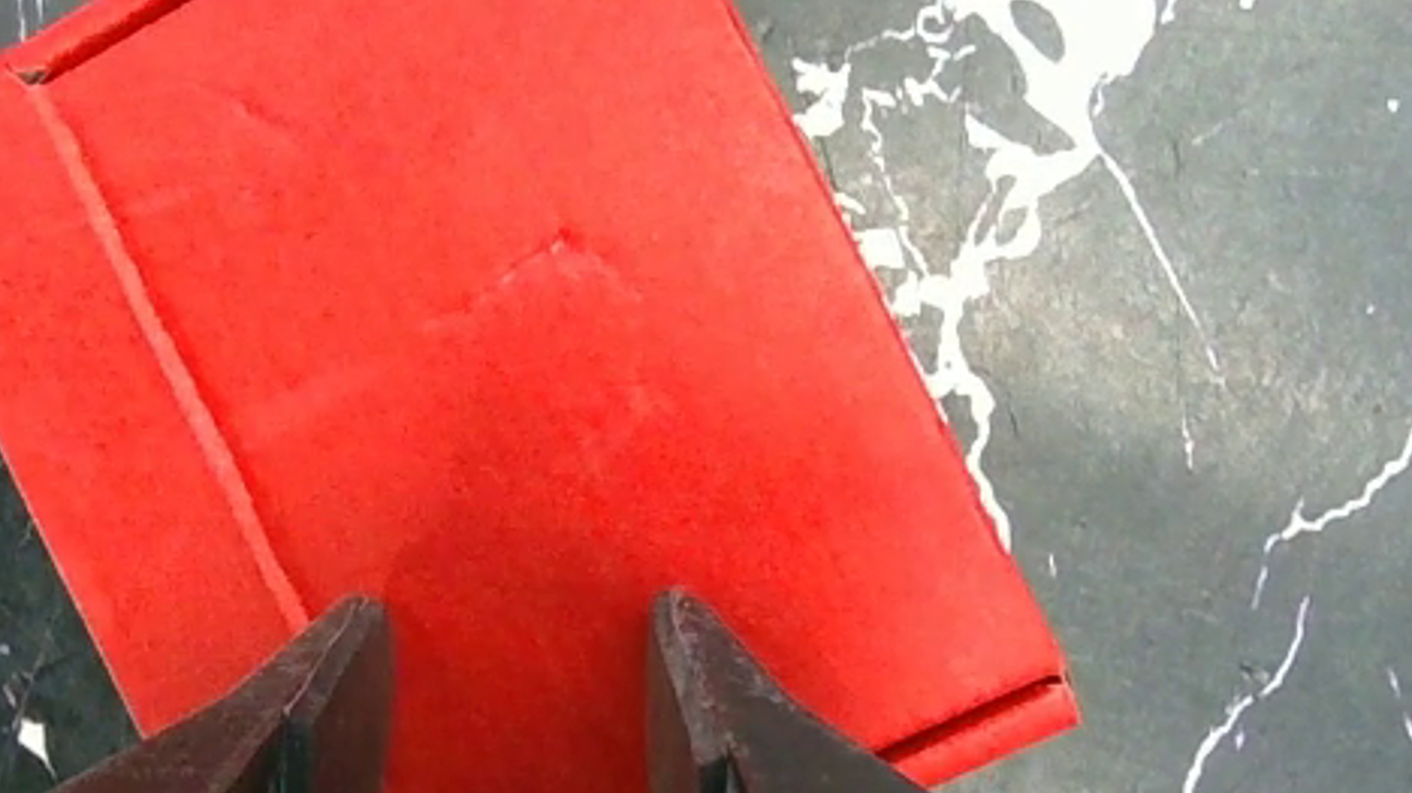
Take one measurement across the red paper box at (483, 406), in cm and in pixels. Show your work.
Physical size: about 10.0 cm
Edges: (83, 608), (840, 226)
Size in the image = sqrt((840 - 83)^2 + (608 - 226)^2) = 848 px
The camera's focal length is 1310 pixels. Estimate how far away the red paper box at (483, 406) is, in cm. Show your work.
Distance = focal length * physical size / size in the image = 1310 * 10.0 / 848 = 15.4 cm
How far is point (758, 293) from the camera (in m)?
0.148
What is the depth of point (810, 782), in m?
0.089
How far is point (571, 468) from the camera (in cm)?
15.1
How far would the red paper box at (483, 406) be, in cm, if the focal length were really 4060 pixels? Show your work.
Distance = focal length * physical size / size in the image = 4060 * 10.0 / 848 = 47.9 cm
